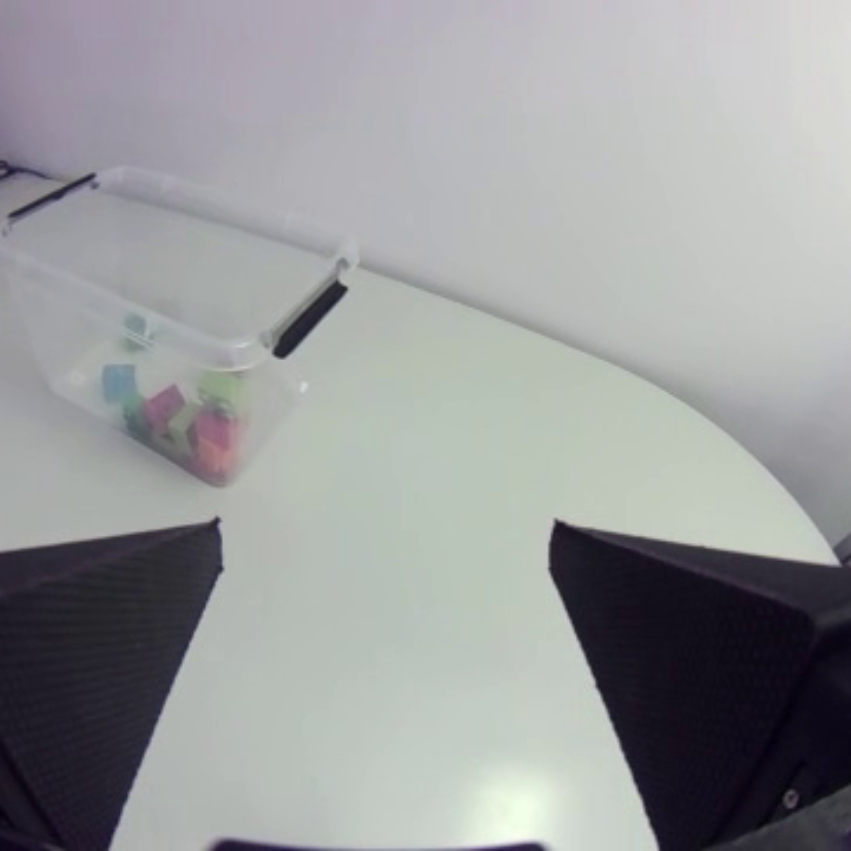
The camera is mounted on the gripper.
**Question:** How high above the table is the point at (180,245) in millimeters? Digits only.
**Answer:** 119

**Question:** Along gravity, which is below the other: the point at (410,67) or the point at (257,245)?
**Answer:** point at (257,245)

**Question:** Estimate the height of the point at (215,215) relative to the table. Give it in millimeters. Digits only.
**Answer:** 159

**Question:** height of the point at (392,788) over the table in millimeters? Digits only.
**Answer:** 0

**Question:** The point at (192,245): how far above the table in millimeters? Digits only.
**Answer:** 123

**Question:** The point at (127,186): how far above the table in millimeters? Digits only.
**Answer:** 165

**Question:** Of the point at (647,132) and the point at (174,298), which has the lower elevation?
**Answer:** point at (174,298)

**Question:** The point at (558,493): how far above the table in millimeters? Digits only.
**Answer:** 0

